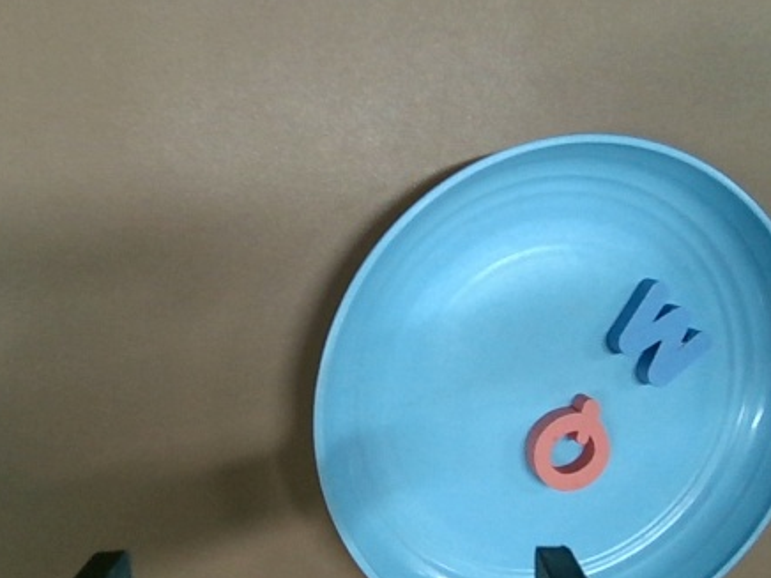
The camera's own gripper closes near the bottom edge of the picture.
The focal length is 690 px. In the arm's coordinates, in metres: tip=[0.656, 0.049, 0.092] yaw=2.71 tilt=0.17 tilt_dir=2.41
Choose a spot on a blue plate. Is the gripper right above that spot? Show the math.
Blue plate: pixel (483, 414)
Going straight down, the gripper lands at: (312, 450)
Error right in the picture ~ 0.068 m
Error up in the picture ~ 0.001 m
Picture right, in the arm's axes = (cos(yaw), sin(yaw)) = (cos(2.71), sin(2.71)) = (-0.908, 0.418)
Picture up, in the arm's axes = (-sin(yaw), cos(yaw)) = (-0.418, -0.908)
Move = error right * picture right + error up * picture up = 0.068 * (-0.908, 0.418) + 0.001 * (-0.418, -0.908) = (-0.062, 0.028) m
Target = tip + move = (0.656, 0.049) + (-0.062, 0.028) = (0.594, 0.077) m
Length of the move = sqrt((-0.062)**2 + 0.028**2) = 0.068 m
Lined up (within 0.02 m)? 0.068 >= 0.02, so no
